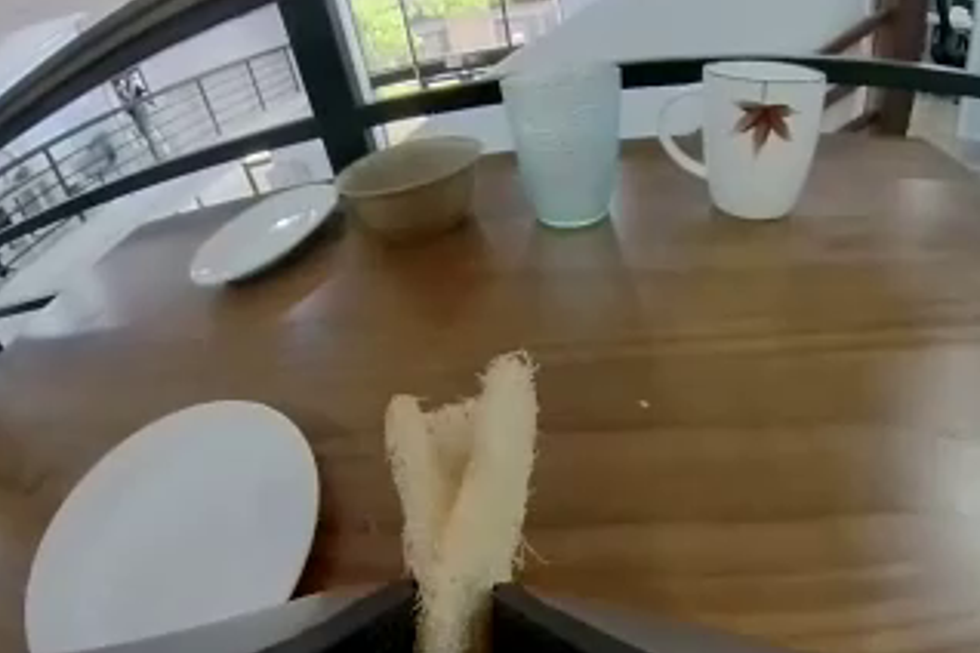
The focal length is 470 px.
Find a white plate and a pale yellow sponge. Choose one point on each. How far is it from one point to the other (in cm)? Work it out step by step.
White plate: at (189, 525), depth ≈ 17.8 cm
Pale yellow sponge: at (463, 457), depth ≈ 11.9 cm
Gap in the image plane ≈ 12.9 cm
Depth gap = 17.8 − 11.9 = 5.9 cm
Distance = √(gap in the image plane² + depth gap²) = √(12.9² + 5.9²) = 14.2 cm
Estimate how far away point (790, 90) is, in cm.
21.7
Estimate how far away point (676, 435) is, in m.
0.174
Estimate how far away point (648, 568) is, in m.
0.138
